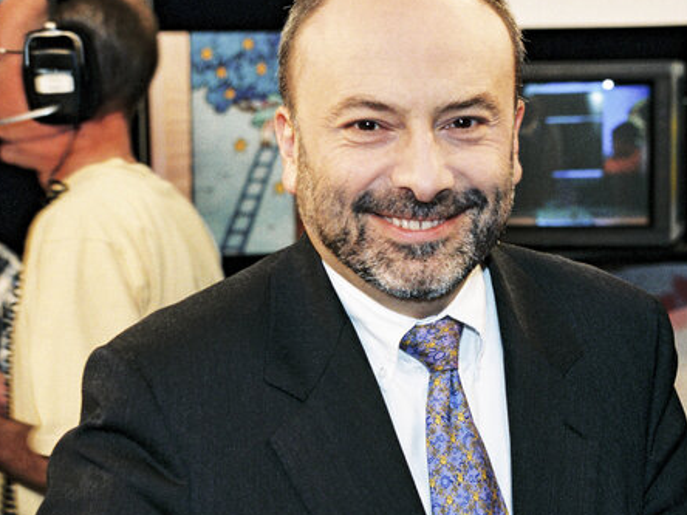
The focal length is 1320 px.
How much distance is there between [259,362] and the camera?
4.11ft

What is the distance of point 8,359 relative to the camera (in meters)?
2.27

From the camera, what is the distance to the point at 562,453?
1.29 meters

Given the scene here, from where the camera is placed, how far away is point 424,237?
1.26 meters

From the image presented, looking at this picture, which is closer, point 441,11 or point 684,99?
point 441,11

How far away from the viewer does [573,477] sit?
4.21 ft

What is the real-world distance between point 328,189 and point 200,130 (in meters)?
2.68

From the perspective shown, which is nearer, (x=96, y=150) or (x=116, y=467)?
(x=116, y=467)

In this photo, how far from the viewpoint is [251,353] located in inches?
49.4

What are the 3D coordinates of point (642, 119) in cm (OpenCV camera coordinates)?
(83, -38, 366)

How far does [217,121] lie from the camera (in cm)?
391

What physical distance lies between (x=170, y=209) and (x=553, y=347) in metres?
0.92

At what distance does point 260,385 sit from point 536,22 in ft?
9.28

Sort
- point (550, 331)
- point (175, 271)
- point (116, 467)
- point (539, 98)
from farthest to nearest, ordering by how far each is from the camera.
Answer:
point (539, 98) > point (175, 271) > point (550, 331) > point (116, 467)

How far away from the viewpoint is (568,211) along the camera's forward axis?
3.68 metres

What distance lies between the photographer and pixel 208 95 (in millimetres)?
3900

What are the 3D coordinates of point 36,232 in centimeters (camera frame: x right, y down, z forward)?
(-47, -4, 204)

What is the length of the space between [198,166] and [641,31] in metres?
1.42

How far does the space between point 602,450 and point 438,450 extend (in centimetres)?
17

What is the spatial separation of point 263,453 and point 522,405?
0.28 metres

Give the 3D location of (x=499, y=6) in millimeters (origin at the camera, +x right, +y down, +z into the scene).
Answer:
(156, -251, 1326)

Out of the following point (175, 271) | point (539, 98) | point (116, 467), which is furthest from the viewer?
point (539, 98)

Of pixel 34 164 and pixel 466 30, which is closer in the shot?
pixel 466 30
